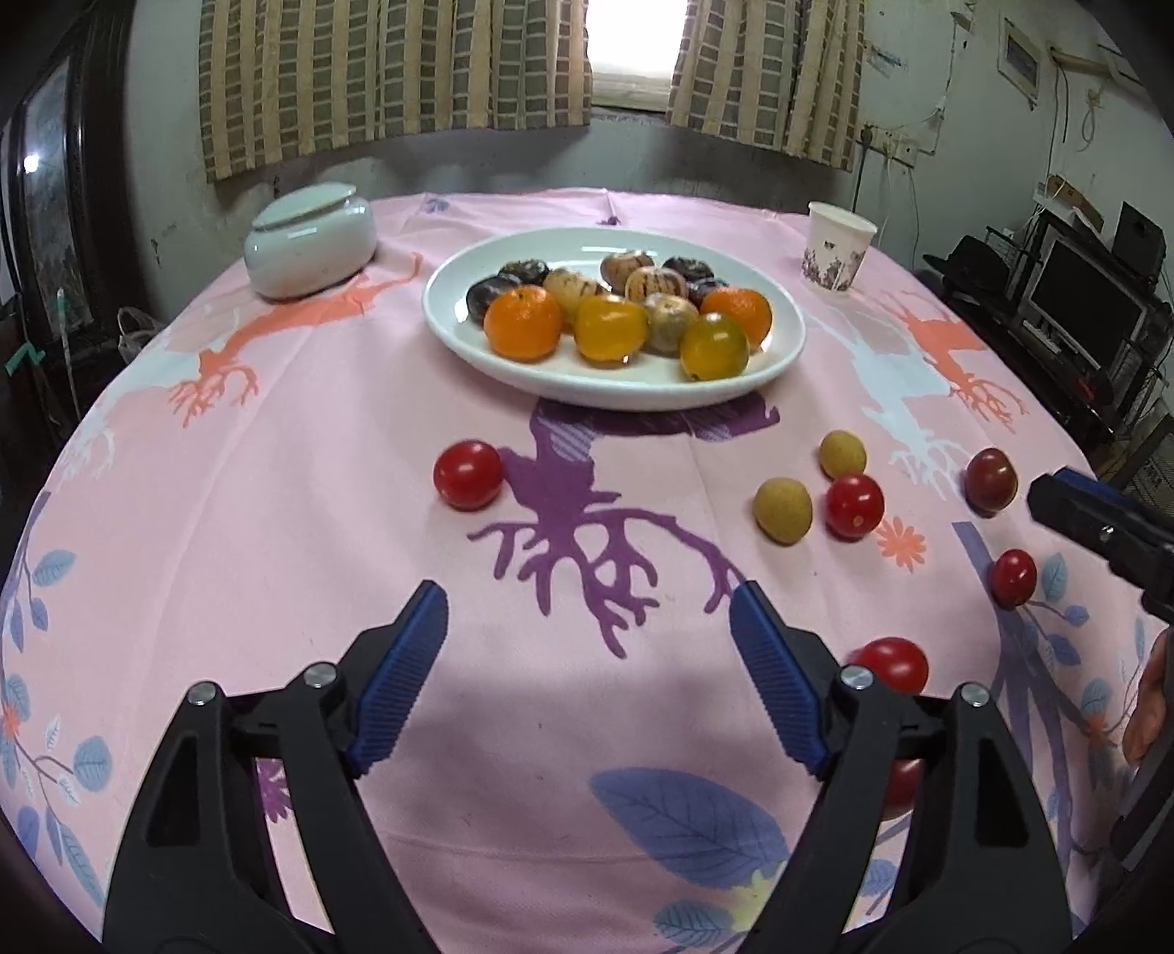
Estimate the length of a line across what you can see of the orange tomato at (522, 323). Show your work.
Physical size ≈ 4.4 cm
Opposite edges: (483, 323), (562, 323)
Apparent size = 562 - 483 = 79 px
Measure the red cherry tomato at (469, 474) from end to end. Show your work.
Physical size ≈ 3.0 cm
Opposite edges: (437, 489), (501, 461)
Apparent size = sqrt((501 - 437)^2 + (489 - 461)^2) = 70 px
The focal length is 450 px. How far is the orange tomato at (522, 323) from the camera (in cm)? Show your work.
Depth = focal length * physical size / apparent size = 450 * 4.4 / 79 = 25.1 cm
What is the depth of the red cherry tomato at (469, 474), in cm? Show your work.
Depth = focal length * physical size / apparent size = 450 * 3.0 / 70 = 19.3 cm
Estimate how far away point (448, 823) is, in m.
0.102
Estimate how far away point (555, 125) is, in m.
0.724
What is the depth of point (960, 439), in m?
0.241
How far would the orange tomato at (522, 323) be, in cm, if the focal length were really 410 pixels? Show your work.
Depth = focal length * physical size / apparent size = 410 * 4.4 / 79 = 22.8 cm
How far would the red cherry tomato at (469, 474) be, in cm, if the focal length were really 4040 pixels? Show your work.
Depth = focal length * physical size / apparent size = 4040 * 3.0 / 70 = 173.1 cm
